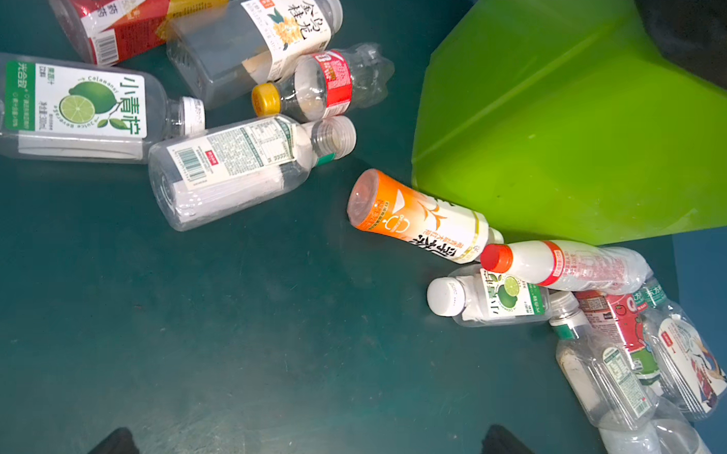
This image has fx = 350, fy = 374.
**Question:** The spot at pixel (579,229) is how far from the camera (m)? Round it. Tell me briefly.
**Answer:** 0.45 m or so.

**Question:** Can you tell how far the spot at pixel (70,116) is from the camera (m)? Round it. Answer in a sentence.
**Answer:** The spot at pixel (70,116) sits about 0.23 m away.

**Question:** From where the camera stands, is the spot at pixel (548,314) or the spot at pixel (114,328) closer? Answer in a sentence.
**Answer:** It's the spot at pixel (114,328).

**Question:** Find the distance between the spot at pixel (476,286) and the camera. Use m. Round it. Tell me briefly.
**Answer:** Around 0.40 m.

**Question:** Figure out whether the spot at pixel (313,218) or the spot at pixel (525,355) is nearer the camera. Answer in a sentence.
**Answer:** The spot at pixel (313,218) is closest.

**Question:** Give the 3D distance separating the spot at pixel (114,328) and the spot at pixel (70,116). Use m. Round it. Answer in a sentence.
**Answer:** I'd say 0.16 m.

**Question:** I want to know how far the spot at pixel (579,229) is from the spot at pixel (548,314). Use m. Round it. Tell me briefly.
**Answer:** Around 0.10 m, point to point.

